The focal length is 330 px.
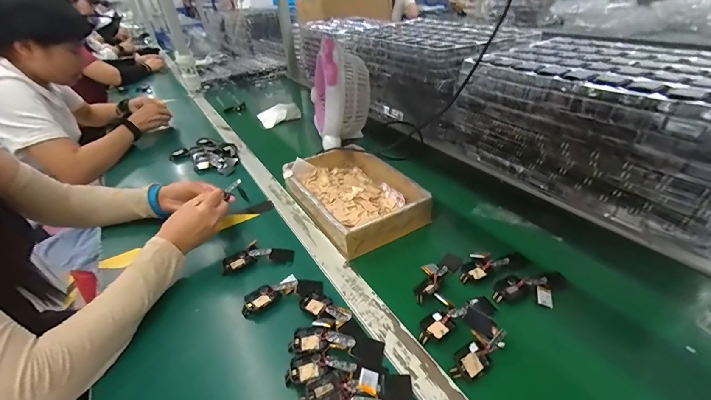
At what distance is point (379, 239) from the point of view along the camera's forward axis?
0.539 m

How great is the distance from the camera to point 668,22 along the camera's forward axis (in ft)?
6.170

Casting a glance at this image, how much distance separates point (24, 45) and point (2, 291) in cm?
68.8

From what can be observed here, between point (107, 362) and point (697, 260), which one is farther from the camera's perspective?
point (697, 260)

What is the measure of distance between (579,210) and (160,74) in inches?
81.73

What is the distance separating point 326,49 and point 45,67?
2.361ft

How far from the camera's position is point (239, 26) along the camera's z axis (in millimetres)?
1908

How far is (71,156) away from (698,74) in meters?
1.271

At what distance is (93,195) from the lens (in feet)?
2.033

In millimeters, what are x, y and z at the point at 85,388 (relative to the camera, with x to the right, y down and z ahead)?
(-305, 213, 372)

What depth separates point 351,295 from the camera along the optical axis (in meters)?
0.457

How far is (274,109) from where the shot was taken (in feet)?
3.551

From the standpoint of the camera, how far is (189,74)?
1.326 metres

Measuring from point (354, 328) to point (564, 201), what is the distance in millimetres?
483

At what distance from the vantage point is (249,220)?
62.6 cm

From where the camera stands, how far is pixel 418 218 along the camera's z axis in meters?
0.563

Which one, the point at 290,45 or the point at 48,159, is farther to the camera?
the point at 290,45

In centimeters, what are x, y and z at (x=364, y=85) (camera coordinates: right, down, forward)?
(2.2, -28.2, 80.9)

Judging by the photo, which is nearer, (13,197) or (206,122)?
(13,197)

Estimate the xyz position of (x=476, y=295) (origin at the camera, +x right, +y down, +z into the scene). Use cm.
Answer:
(16.7, 13.1, 45.4)

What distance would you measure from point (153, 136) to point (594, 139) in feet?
3.704

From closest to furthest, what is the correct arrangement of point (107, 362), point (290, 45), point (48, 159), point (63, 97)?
point (107, 362) < point (48, 159) < point (63, 97) < point (290, 45)

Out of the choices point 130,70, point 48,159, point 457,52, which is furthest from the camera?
point 130,70
